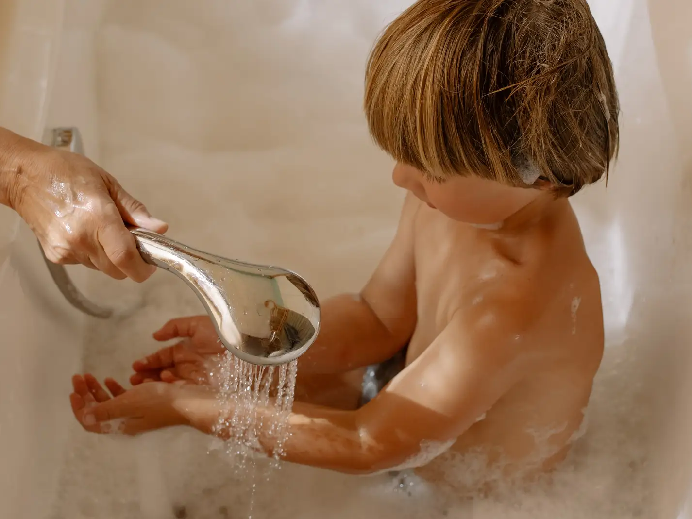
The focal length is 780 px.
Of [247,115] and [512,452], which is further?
[247,115]

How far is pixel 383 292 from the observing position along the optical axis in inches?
39.0

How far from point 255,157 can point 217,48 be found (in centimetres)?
25

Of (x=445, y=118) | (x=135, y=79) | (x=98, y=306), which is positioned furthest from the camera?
(x=135, y=79)

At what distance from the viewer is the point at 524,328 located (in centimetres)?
76

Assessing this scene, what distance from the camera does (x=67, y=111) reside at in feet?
3.61

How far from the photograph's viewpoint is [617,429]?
37.9 inches

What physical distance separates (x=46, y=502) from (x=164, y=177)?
612 mm

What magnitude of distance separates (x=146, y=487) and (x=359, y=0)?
3.28 feet

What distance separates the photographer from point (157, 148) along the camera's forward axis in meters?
1.36

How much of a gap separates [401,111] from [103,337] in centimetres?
62

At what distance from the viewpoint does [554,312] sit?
2.53 ft

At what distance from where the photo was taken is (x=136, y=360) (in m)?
1.07

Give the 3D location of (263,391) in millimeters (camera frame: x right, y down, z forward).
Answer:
(-93, 148, 876)

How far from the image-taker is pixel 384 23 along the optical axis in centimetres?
151

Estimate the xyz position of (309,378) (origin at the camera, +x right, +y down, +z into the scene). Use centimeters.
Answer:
(-5, 15, 98)

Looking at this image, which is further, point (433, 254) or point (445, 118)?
point (433, 254)

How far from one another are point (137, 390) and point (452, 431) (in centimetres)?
36

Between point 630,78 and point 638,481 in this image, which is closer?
point 638,481

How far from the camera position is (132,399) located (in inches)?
35.1

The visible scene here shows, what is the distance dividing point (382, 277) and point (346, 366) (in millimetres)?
122

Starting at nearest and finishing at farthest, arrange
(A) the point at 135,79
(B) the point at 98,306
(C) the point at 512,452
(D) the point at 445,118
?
(D) the point at 445,118 < (C) the point at 512,452 < (B) the point at 98,306 < (A) the point at 135,79

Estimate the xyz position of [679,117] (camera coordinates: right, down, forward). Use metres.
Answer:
(0.38, -0.16, 0.92)
